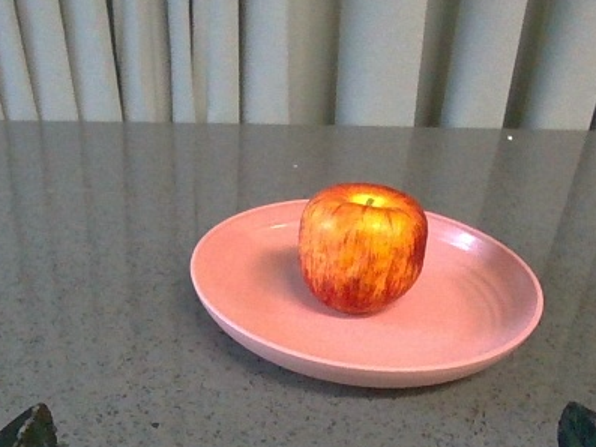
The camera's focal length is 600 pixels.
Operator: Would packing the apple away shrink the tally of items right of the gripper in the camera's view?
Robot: Yes.
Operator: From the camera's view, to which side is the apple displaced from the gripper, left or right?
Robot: Right.
